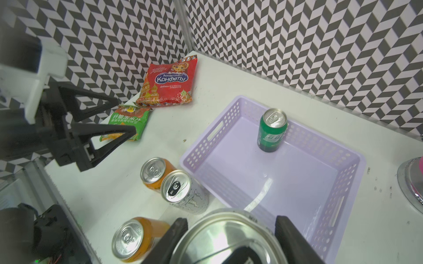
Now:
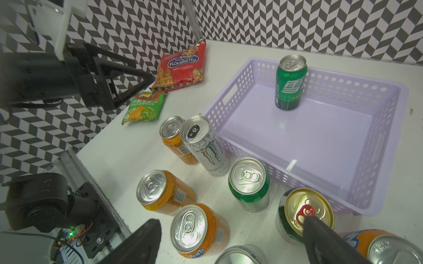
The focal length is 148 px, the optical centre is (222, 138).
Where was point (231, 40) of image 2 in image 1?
[223, 58]
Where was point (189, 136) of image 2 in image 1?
[169, 193]
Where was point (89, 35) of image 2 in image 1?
[68, 42]
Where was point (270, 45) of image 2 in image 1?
[260, 73]
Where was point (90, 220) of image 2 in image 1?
[58, 251]
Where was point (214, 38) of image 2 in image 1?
[206, 52]
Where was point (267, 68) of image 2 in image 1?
[253, 108]
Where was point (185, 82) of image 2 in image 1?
[171, 102]
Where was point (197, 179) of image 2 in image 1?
[175, 215]
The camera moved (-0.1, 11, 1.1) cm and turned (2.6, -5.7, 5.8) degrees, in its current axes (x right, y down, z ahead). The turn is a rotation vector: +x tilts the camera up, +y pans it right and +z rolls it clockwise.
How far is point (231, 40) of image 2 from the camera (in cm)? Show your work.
Match in image 1: (223, 58)
Lens distortion: small, but non-square pixels can throw off triangulation
Estimated depth ≈ 66.7 cm
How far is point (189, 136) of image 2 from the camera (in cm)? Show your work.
Match in image 1: (169, 193)
Lens distortion: small
Without the rotation = (169, 193) rotated by (-2.6, 5.7, -5.8) degrees = (190, 203)
Parallax in y = 203 − 136 = 67 px
Pixels from centre = 203 − 138 = 65 px
Depth = (focal length × move down − pixels from centre × move ahead) / parallax = (148 × 11 − 65 × 1.1) / 67 = (1628 − 71.5) / 67 = 1556.5 / 67 = 23.2 cm
